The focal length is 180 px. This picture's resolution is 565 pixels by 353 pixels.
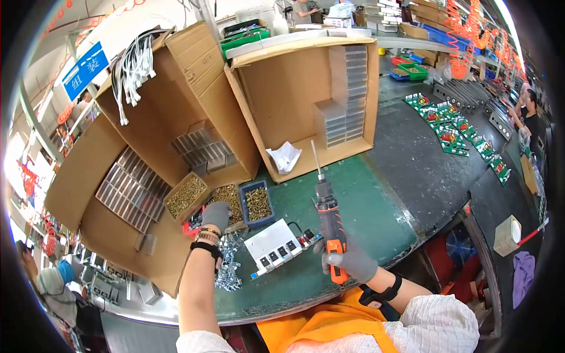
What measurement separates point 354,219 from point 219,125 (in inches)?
19.03

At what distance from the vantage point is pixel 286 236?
384 millimetres

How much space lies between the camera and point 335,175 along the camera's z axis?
0.621m

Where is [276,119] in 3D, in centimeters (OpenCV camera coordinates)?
(-2.4, -19.0, 66.5)

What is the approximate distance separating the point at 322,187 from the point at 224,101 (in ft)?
1.130

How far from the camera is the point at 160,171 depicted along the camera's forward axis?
0.596 meters

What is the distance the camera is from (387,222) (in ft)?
1.552

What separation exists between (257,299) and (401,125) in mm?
930

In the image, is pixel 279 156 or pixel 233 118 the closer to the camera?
pixel 233 118

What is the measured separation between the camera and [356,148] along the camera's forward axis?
26.14 inches

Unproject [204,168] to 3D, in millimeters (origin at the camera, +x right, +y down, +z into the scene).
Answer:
(-337, -7, 734)

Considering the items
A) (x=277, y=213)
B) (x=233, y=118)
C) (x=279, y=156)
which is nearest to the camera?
(x=233, y=118)

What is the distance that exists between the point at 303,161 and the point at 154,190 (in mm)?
638

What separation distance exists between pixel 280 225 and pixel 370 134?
50.2 cm

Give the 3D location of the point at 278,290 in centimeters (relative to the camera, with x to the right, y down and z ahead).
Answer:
(-1.2, 33.6, 42.4)

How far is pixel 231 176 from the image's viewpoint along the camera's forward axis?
2.249 ft

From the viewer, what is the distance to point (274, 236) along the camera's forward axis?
387 millimetres

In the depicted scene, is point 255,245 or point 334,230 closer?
point 334,230

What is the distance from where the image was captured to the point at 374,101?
53.5 centimetres

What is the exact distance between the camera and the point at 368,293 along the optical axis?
31.7 centimetres

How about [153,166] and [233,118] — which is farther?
[153,166]

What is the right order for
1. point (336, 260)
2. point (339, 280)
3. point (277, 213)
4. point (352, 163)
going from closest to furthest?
point (336, 260)
point (339, 280)
point (277, 213)
point (352, 163)

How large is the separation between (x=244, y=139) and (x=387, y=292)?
586mm
